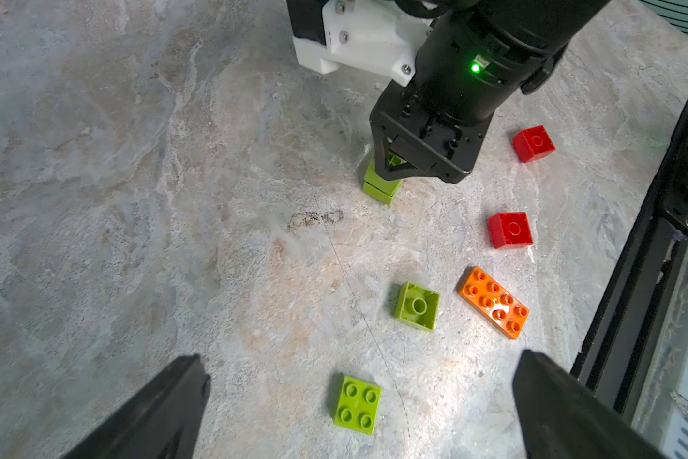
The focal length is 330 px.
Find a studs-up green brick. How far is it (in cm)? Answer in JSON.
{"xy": [359, 400], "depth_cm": 26.7}
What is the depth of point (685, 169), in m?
0.41
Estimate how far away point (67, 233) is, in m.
0.28
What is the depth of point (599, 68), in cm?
46.8
